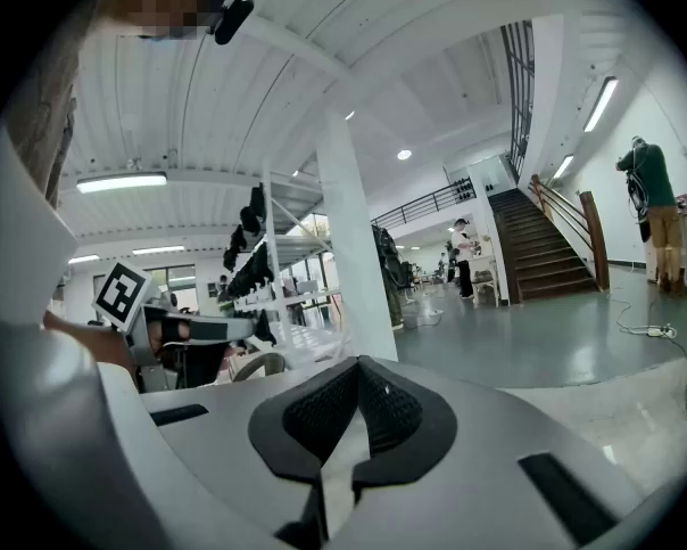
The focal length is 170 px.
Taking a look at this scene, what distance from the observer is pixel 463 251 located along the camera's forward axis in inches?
106.22

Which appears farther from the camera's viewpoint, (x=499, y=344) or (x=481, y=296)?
(x=481, y=296)

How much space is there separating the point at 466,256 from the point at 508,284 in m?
1.10

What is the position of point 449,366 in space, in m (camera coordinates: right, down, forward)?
(0.772, 0.679, 1.040)

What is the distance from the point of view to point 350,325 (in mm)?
1166

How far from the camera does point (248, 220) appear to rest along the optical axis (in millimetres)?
1114

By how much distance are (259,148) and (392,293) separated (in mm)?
2546

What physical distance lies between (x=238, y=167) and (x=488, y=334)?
3488 millimetres

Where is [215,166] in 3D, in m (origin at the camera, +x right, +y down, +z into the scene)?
(-1.680, -1.379, 1.737)

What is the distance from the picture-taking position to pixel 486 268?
211.9cm

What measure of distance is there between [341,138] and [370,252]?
3.234ft

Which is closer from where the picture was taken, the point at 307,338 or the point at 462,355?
the point at 462,355

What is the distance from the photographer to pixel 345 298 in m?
1.18

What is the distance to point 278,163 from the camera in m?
1.86

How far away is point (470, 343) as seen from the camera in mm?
1243

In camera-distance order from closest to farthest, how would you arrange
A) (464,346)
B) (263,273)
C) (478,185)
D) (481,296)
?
(263,273) < (464,346) < (478,185) < (481,296)

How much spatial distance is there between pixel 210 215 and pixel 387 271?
346.0 centimetres

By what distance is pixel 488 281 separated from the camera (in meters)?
1.87

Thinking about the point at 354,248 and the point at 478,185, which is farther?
the point at 478,185

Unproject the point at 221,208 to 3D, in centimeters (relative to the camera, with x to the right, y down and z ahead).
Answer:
(-230.7, -121.9, 276.2)

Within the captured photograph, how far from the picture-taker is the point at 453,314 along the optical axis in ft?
7.04

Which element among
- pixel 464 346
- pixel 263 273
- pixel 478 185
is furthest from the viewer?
pixel 478 185

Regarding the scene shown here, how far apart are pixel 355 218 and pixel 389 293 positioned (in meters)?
1.45
